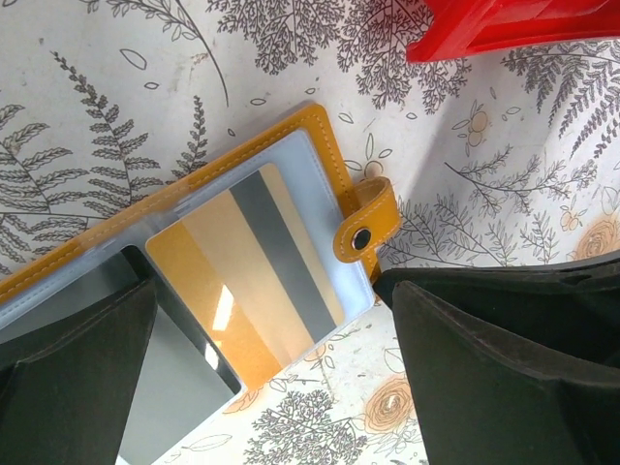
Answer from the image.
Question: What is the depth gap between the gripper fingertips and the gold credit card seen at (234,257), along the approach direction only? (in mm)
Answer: 12 mm.

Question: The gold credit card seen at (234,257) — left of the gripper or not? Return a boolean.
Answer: True

